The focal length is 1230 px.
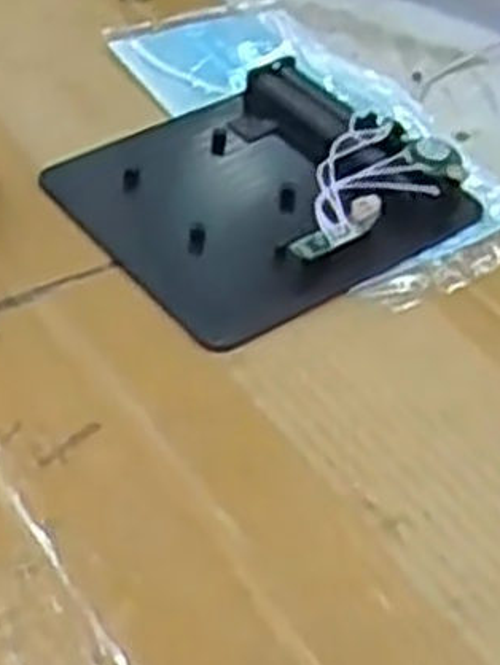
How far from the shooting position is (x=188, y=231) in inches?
17.57

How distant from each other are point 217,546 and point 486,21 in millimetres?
333

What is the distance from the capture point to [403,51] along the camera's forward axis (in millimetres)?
572

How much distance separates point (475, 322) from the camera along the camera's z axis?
0.438 m

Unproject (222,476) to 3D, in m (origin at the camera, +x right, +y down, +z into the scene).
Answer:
(-0.009, 0.042, 0.374)

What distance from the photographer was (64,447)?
0.373 metres

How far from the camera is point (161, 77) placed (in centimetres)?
51.5

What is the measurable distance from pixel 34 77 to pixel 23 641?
0.270 m

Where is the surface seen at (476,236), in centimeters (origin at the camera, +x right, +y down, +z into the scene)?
(8.3, -3.6, 46.6)

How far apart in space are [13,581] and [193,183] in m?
0.183

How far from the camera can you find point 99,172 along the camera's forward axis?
46.6cm

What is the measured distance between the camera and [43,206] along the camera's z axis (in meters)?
0.455

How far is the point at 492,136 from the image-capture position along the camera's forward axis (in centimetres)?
52.7

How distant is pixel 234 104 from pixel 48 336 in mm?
152

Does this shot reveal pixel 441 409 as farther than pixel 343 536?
Yes

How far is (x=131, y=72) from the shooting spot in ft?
1.688

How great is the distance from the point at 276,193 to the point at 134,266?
0.209 feet

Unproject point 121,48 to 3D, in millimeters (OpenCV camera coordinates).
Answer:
(-55, -123, 522)

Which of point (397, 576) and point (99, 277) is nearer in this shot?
point (397, 576)
